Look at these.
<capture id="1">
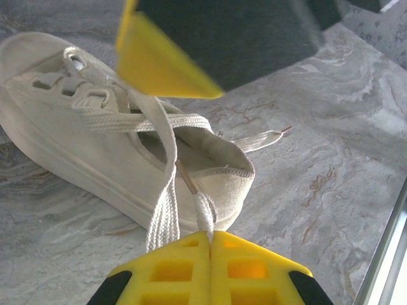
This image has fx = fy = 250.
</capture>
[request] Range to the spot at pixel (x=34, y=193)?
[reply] 19.5 cm
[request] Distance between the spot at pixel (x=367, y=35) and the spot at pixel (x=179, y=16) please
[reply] 69.8 cm
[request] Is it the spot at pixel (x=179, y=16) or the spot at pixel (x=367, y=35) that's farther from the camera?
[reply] The spot at pixel (x=367, y=35)
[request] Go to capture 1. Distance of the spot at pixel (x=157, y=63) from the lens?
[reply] 7.3 cm
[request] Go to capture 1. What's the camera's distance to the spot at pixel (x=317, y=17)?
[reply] 7.7 cm
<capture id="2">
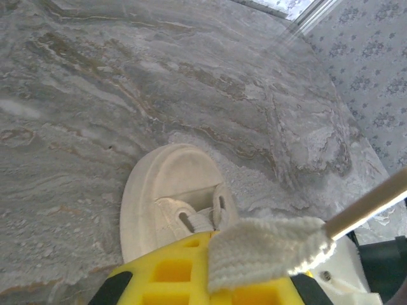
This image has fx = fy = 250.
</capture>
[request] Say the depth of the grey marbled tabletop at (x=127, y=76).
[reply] 28.1 cm
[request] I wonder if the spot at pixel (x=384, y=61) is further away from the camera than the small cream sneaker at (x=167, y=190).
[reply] Yes
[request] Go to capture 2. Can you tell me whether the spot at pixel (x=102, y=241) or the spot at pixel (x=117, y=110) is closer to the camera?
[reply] The spot at pixel (x=102, y=241)
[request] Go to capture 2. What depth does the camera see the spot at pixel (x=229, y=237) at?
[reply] 6.2 cm
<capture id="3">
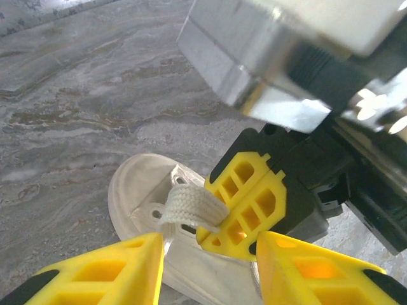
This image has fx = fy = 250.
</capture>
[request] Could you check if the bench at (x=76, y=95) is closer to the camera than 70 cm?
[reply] Yes
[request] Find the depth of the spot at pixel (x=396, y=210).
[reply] 9.6 cm
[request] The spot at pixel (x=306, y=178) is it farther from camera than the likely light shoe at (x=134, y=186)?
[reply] No
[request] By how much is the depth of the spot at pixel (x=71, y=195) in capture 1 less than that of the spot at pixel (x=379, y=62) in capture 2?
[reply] 42.8 cm
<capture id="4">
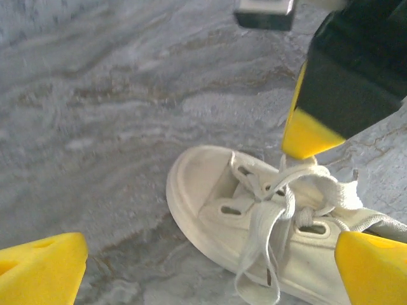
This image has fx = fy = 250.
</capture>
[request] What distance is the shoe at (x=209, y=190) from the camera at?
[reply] 21.8 cm
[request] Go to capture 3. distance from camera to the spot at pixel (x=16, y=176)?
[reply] 27.4 cm
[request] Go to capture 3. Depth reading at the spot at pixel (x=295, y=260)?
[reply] 6.9 cm
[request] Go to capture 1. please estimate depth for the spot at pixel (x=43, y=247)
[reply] 17.8 cm
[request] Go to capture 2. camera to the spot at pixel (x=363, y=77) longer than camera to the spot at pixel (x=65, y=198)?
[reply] Yes
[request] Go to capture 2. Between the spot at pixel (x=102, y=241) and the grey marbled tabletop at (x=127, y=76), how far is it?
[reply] 17.9 cm
